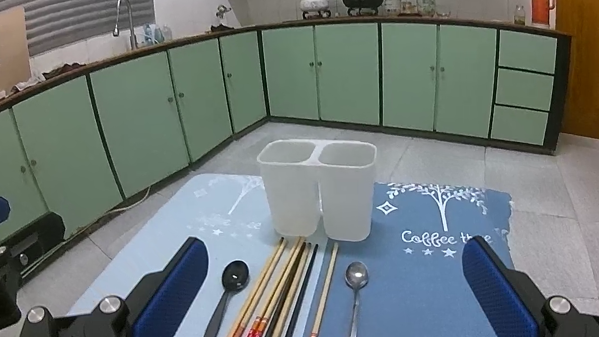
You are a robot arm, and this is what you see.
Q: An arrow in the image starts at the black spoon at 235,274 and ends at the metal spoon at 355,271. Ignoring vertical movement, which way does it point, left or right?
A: Right
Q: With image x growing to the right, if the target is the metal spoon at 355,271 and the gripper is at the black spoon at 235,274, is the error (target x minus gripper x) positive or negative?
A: Positive
